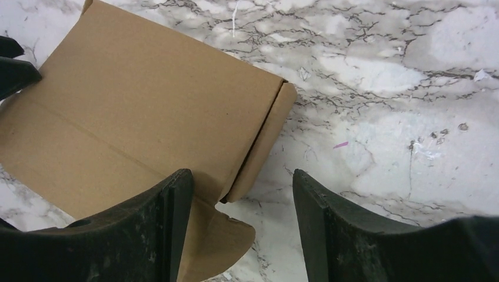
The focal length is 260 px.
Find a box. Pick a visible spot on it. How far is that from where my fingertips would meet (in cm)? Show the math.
Where the fingertips would meet: pixel (242, 174), depth: about 14.9 cm
Box: pixel (146, 106), depth: about 17.0 cm
Forward = object depth - fingertip depth = 17.0 - 14.9 = 2.1 cm
Right of the fingertips: about -6.5 cm
Down from the fingertips: about -4.3 cm
Distance = sqrt(forward^2 + right^2 + down^2) = sqrt(2.1^2 + (-6.5)^2 + (-4.3)^2) = 8.1 cm
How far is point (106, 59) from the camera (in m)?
0.18
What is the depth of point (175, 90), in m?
0.17
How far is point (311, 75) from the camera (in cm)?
20.9
